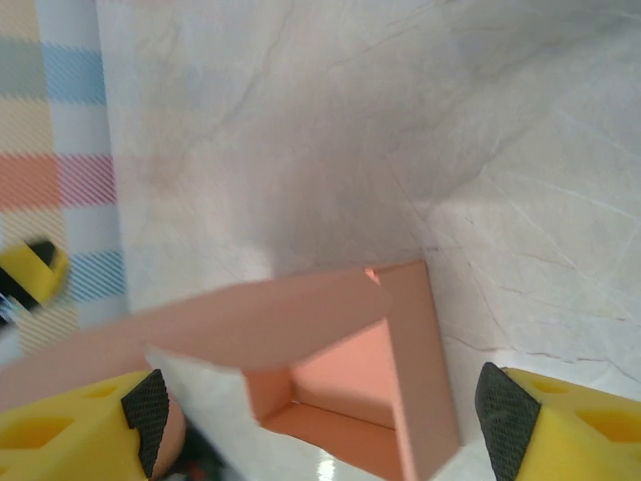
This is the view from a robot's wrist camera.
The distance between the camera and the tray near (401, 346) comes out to 185 mm.
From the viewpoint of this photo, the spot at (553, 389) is 75 mm away.
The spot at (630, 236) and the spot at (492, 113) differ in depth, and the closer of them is the spot at (630, 236).
